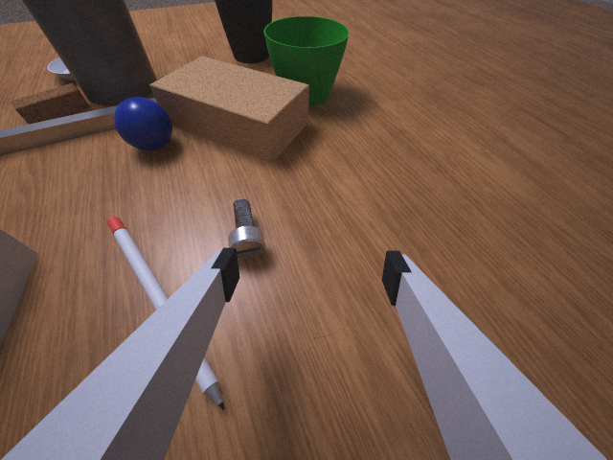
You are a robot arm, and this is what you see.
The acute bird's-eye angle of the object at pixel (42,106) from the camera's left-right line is 43 deg.
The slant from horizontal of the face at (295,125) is 90 deg.
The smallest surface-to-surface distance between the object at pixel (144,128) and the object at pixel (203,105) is 0.9 centimetres.
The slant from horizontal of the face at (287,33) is 79 deg.
